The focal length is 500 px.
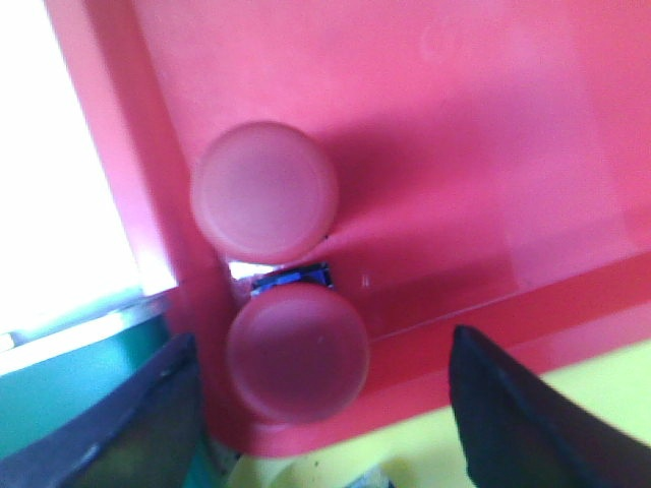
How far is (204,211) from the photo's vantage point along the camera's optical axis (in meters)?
0.129

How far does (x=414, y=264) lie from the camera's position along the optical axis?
207mm

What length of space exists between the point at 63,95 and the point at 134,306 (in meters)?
0.109

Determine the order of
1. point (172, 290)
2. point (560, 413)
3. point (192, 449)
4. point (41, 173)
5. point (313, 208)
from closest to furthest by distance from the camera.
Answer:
point (560, 413) → point (192, 449) → point (313, 208) → point (172, 290) → point (41, 173)

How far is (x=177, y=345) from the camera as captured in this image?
0.344 feet

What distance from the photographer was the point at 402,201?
0.207 m

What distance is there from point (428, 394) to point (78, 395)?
114mm

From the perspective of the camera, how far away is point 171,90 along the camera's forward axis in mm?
200

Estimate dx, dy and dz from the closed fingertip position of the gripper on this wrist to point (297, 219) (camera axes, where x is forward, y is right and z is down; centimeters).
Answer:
(1.3, -0.9, -3.5)

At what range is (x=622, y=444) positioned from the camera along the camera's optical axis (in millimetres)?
69

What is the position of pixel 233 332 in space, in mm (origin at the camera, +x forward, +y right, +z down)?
(133, -24, 27)

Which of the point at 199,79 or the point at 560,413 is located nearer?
the point at 560,413

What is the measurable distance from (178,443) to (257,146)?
0.231 ft

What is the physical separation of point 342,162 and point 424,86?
4.6 centimetres

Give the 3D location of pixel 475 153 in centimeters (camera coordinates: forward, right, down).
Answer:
(20.7, 6.3, -3.3)

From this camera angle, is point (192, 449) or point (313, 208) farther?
point (313, 208)

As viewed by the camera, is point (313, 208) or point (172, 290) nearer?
point (313, 208)

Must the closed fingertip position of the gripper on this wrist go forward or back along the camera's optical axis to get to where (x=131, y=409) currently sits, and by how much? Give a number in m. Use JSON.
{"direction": "back", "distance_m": 0.036}

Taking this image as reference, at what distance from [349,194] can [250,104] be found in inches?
2.13

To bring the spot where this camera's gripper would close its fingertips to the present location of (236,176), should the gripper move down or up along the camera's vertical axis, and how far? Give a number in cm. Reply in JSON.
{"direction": "up", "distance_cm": 4.6}

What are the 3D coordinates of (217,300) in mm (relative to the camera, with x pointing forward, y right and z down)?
(194, -41, 26)

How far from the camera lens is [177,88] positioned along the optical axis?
0.659 feet

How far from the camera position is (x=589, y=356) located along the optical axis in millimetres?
182

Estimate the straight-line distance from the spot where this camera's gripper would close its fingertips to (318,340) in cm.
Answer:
1.5

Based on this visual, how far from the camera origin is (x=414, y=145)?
20.6cm

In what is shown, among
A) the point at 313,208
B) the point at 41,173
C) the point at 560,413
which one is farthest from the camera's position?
the point at 41,173
